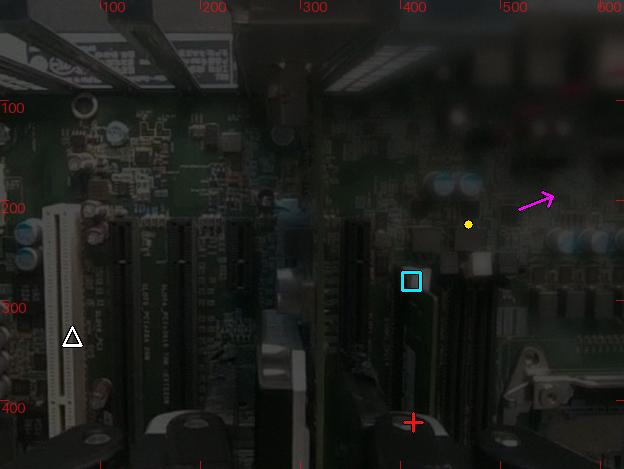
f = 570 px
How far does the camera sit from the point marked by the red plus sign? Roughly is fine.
About 11 cm from the camera.
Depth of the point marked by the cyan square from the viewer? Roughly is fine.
The point marked by the cyan square sits about 19 cm away.
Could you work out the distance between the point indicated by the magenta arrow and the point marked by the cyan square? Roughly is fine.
Close to 7 cm.
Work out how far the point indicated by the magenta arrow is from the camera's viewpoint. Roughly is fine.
Depth: 21 cm.
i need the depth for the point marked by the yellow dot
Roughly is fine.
It's 21 cm away.
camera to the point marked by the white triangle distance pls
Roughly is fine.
About 19 cm.
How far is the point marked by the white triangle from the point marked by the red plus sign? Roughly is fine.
roughly 13 cm
